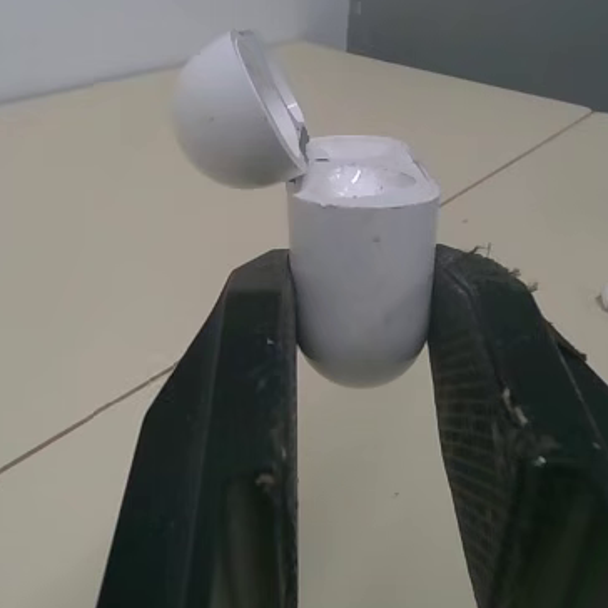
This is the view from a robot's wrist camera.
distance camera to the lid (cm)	8
